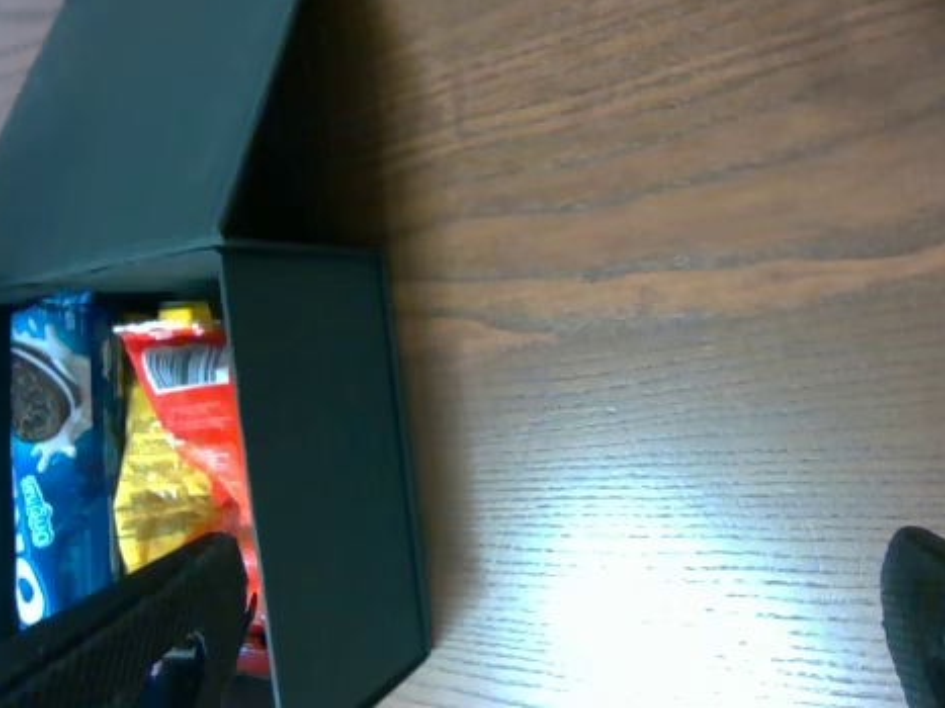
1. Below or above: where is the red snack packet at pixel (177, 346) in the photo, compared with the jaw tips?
above
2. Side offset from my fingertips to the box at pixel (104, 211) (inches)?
6.7 inches left
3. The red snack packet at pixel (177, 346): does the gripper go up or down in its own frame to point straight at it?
down
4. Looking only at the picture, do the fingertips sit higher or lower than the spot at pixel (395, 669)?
higher
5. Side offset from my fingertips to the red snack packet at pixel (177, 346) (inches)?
6.3 inches left
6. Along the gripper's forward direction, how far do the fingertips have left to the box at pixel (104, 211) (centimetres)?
17.1 centimetres
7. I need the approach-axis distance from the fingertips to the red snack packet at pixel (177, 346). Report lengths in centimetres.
17.5 centimetres
